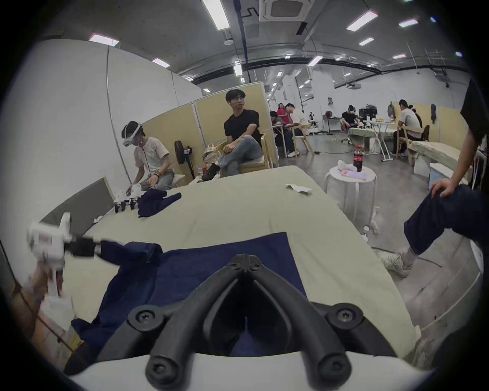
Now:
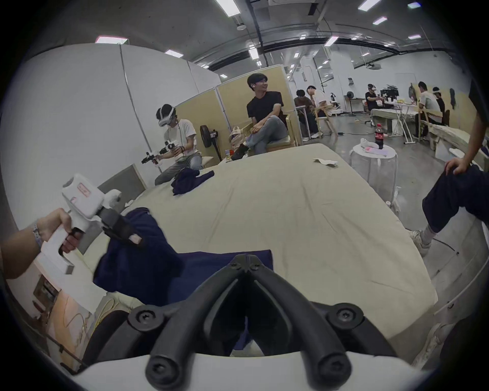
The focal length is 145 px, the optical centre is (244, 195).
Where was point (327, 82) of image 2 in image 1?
[307, 102]
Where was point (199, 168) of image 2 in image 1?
[167, 188]
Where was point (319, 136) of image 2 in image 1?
[295, 155]
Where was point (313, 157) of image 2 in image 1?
[286, 183]
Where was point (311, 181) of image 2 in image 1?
[281, 213]
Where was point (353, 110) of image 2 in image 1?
[331, 129]
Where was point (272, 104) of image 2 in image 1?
[248, 124]
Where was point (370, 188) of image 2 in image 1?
[347, 221]
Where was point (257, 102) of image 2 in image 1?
[234, 120]
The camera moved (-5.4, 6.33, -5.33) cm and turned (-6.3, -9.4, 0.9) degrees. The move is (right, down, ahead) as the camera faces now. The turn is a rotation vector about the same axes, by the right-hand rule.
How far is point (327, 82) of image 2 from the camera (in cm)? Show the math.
In image 1: (307, 102)
Lens distortion: too large to triangulate
Depth ≈ 472.2 cm
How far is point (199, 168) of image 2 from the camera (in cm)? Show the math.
In image 1: (167, 188)
Lens distortion: too large to triangulate
Depth ≈ 155.2 cm
